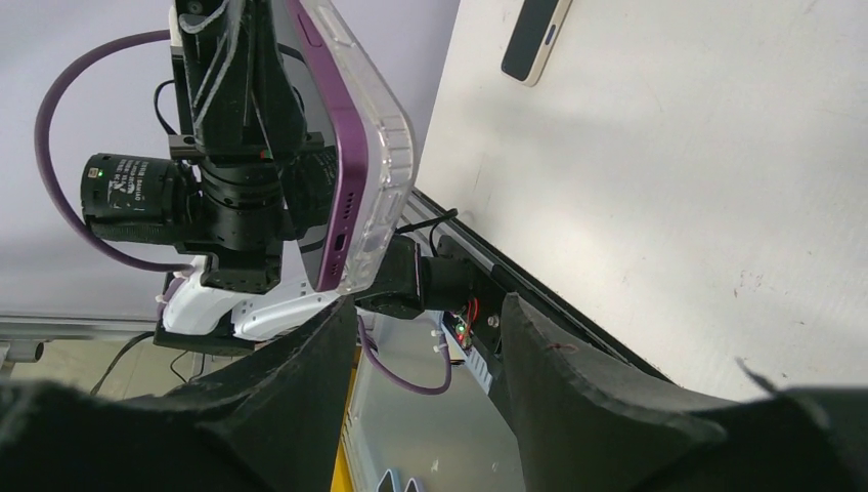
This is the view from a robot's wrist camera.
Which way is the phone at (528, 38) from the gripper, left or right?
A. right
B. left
A. right
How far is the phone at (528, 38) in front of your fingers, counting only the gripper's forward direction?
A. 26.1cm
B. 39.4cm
B. 39.4cm
